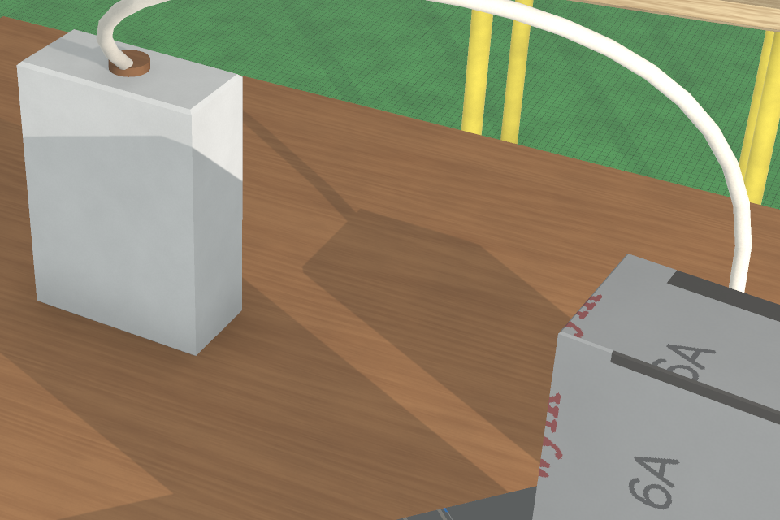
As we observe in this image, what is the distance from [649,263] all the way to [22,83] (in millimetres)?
394

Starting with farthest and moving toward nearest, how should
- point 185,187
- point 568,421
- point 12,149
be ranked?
1. point 12,149
2. point 185,187
3. point 568,421

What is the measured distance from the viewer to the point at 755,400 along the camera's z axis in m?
0.49

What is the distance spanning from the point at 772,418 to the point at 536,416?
341mm

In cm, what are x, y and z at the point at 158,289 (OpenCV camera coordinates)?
(-12.5, 1.6, 84.3)

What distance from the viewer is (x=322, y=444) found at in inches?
31.56

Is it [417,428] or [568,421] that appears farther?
[417,428]

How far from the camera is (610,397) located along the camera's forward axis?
0.52 metres

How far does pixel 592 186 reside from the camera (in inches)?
40.86

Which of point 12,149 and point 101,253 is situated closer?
point 101,253

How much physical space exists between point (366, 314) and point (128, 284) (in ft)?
0.46

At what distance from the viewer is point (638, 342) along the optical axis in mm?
519

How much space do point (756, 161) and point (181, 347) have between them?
1299mm

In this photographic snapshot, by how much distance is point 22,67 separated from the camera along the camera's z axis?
2.652 ft

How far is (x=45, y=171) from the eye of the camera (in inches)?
32.98

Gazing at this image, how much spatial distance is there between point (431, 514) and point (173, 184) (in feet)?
0.74

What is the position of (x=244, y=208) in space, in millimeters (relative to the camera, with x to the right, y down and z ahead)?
(-93, -33, 991)

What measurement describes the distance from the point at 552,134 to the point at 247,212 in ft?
5.32

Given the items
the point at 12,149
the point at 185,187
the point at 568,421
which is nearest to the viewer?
the point at 568,421

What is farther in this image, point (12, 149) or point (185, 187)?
point (12, 149)

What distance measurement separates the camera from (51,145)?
82.6 cm

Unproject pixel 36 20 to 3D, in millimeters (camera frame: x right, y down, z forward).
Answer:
(-641, -434, 2817)

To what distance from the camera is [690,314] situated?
21.02 inches
